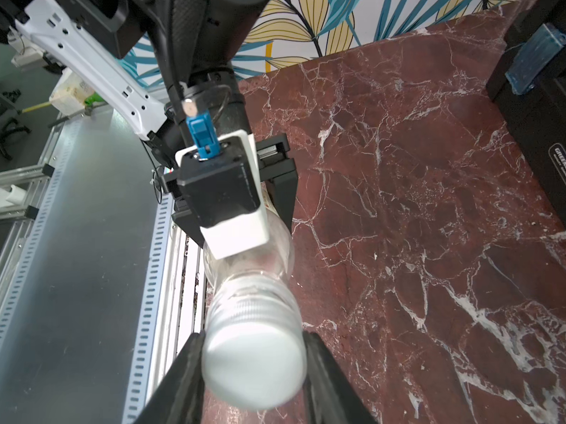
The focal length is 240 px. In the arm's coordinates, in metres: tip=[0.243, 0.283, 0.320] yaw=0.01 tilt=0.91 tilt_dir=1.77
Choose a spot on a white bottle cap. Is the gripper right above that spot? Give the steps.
White bottle cap: at (253, 370)
Where the gripper would land: (257, 344)
Error right in the picture ≈ 0.002 m
Error up in the picture ≈ -0.006 m
Picture right, in the arm's axes = (cos(yaw), sin(yaw)) = (cos(0.01), sin(0.01)) = (1.000, 0.010)
Picture up, in the arm's axes = (-sin(yaw), cos(yaw)) = (-0.010, 1.000)
Move = error right · picture right + error up · picture up = 0.002 · (1.000, 0.010) + (-0.006) · (-0.010, 1.000) = (0.002, -0.006) m
New position = tip + move = (0.243, 0.283) + (0.002, -0.006) = (0.245, 0.277) m
Distance to move = √(0.002² + (-0.006)²) = 0.006 m
Lined up (within 0.02 m)? 0.006 < 0.02, so yes
